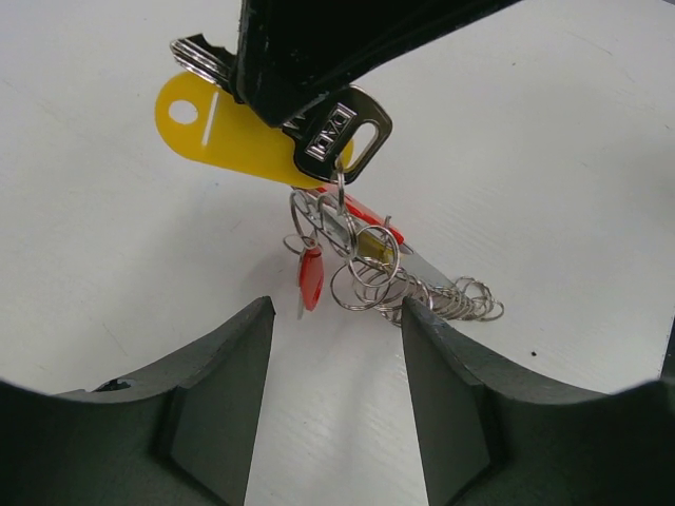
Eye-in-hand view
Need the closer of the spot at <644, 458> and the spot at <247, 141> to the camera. spot at <644, 458>
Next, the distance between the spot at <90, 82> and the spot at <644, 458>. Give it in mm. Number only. 391
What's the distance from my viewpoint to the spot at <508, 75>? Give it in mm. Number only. 369
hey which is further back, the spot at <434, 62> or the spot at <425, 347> spot at <434, 62>
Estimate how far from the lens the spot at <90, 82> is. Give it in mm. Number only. 318
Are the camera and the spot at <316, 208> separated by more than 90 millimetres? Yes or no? Yes.
